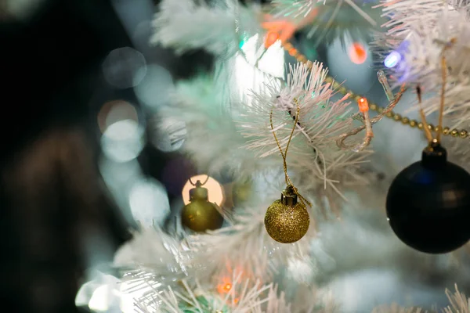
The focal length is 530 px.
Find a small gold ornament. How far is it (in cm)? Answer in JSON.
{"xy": [288, 206], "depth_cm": 36.2}
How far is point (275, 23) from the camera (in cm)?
44.4
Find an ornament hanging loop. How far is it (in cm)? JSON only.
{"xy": [284, 159], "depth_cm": 35.5}
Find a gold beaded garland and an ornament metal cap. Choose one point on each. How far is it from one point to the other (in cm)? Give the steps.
Gold beaded garland: at (372, 105), depth ≈ 39.6 cm
Ornament metal cap: at (434, 155), depth ≈ 29.9 cm
Gap in the image plane ≈ 3.9 cm
Depth gap = 39.6 − 29.9 = 9.7 cm
Total distance = √(gap in the image plane² + depth gap²) = √(3.9² + 9.7²) = 10.5 cm
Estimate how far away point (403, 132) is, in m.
0.487
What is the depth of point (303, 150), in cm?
38.4
